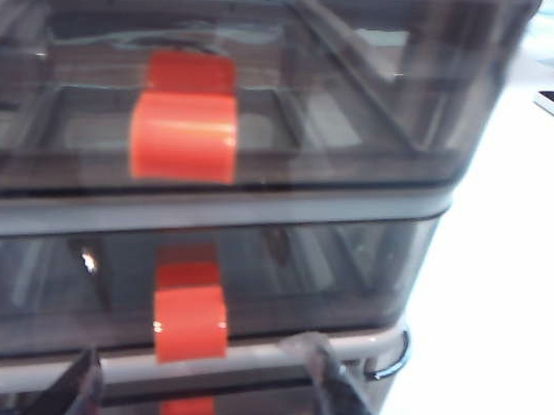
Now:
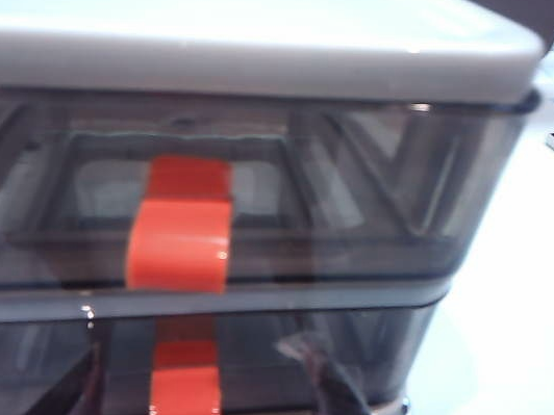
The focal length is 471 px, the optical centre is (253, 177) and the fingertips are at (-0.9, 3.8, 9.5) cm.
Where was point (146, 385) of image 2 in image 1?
[148, 308]
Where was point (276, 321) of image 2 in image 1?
[276, 243]
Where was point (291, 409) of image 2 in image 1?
[290, 333]
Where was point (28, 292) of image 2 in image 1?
[28, 202]
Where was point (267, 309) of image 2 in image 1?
[268, 222]
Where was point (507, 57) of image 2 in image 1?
out of view
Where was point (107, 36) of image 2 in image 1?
out of view
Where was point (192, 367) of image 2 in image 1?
[195, 287]
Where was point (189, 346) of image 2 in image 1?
[190, 265]
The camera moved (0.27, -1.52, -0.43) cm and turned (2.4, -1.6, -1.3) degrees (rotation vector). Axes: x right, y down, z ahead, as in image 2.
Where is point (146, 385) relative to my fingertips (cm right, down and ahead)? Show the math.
In image 1: (148, 308)
Lens distortion: small
Corrected for the turn = (148, 308) rotated by (-2.4, 1.6, 1.3) degrees = (157, 326)
Shift in y = 326 − 385 = -59 px
Pixels from centre = 326 − 177 = 149 px
Depth = (focal length × move down − pixels from centre × move ahead) ÷ shift = (471 × (-1.52) − 149 × (-0.43)) ÷ (-59) = (-715.92 − (-64.07)) ÷ (-59) = -651.85 ÷ (-59) = 11.0 cm
Right of the camera = (x − centre x) × depth ÷ focal length = (146 − 253) × 11.0 ÷ 471 = -2.5 cm
Down from the camera = (y − centre y) × depth ÷ focal length = (385 − 177) × 11.0 ÷ 471 = 4.9 cm
From the fingertips = (right, down, depth) − fingertips = (-2.5, 4.9, 11.0) − (-0.9, 3.8, 9.5) = (-1.6, 1.1, 1.5) cm
Between the fingers? maybe
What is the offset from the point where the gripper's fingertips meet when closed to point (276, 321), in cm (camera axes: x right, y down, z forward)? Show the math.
In image 1: (276, 243)
Lens distortion: small
Corrected for the turn = (276, 243) rotated by (-2.4, 1.6, 1.3) degrees = (288, 264)
Shift in y = 264 − 321 = -57 px
Pixels from centre = 264 − 177 = 87 px
Depth = (focal length × move down − pixels from centre × move ahead) ÷ shift = (471 × (-1.52) − 87 × (-0.43)) ÷ (-57) = (-715.92 − (-37.41)) ÷ (-57) = -678.51 ÷ (-57) = 11.9 cm
Right of the camera = (x − centre x) × depth ÷ focal length = (276 − 253) × 11.9 ÷ 471 = 0.6 cm
Down from the camera = (y − centre y) × depth ÷ focal length = (321 − 177) × 11.9 ÷ 471 = 3.6 cm
From the fingertips = (right, down, depth) − fingertips = (0.6, 3.6, 11.9) − (-0.9, 3.8, 9.5) = (1.5, -0.2, 2.4) cm
Between the fingers? no
